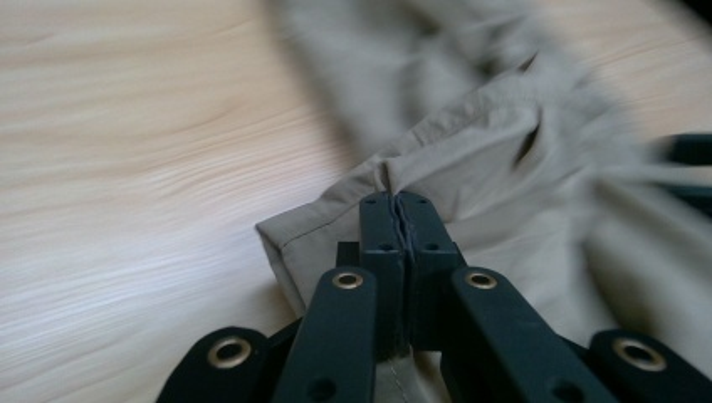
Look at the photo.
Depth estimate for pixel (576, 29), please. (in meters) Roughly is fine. 0.35
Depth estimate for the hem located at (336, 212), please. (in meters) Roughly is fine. 0.15
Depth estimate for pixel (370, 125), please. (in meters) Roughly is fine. 0.20
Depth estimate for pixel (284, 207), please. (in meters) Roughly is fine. 0.17
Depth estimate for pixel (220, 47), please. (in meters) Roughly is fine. 0.21
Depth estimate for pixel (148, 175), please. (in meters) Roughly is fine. 0.16
